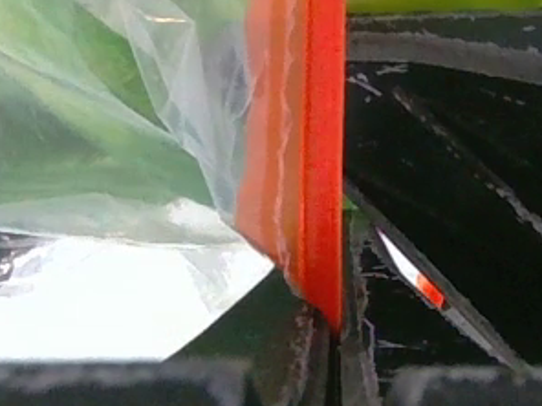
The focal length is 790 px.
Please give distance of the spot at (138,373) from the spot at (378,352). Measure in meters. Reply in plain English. A string stretched from the spot at (138,373) to the spot at (378,352) would measure 0.051 m.
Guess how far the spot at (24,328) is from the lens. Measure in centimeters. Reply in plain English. The spot at (24,328) lies at roughly 36.7 cm from the camera.
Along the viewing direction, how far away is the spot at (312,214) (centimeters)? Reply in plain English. From the viewpoint of this photo, the spot at (312,214) is 10.7 cm away.
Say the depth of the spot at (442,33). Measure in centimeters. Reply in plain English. Seen from the camera, the spot at (442,33) lies at a depth of 10.9 cm.
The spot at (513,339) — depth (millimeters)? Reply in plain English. Along the camera's viewing axis, the spot at (513,339) is 135 mm out.
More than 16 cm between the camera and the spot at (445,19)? no
